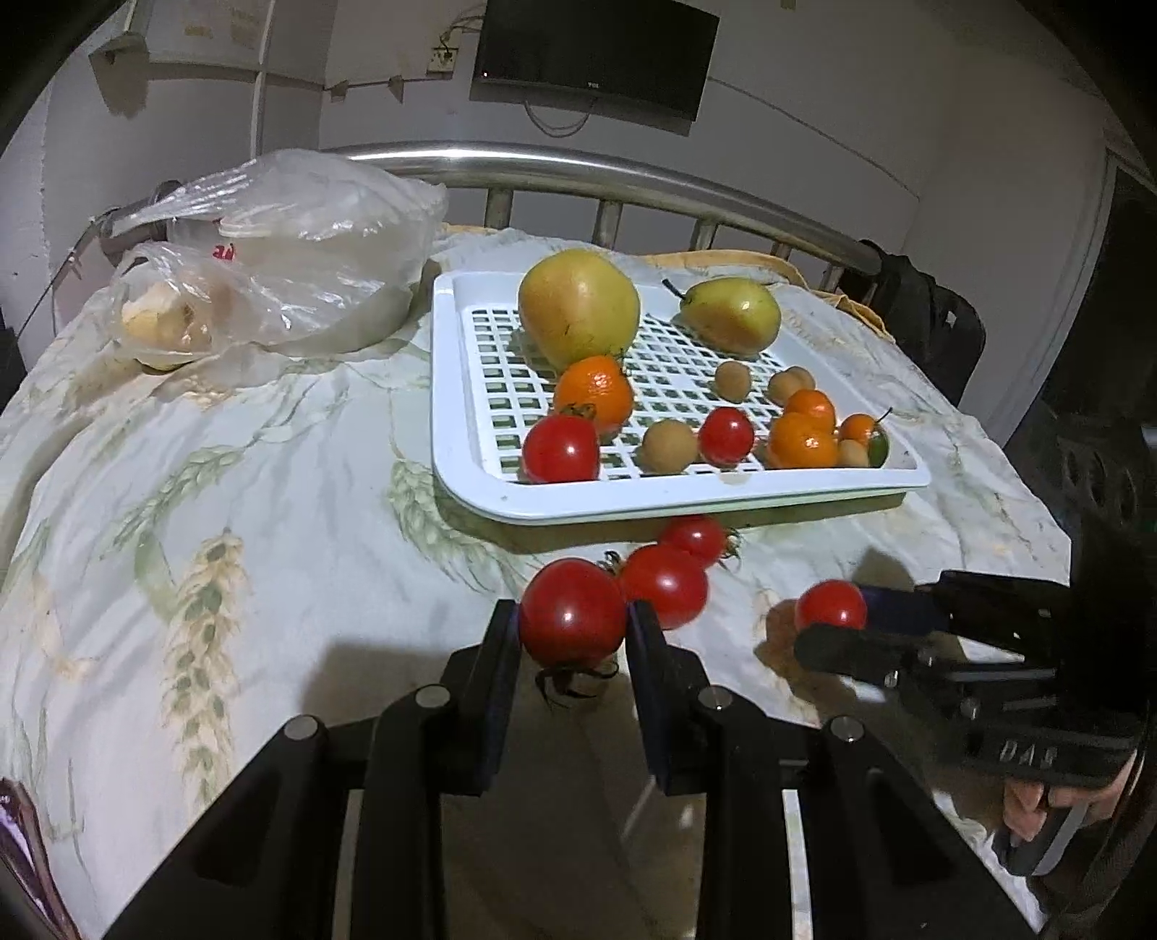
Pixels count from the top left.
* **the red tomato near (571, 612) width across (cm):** 2.7
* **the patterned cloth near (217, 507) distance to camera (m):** 0.148
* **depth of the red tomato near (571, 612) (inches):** 4.2
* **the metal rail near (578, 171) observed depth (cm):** 41.5
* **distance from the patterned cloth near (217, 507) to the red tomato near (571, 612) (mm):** 161
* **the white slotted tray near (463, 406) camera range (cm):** 18.0
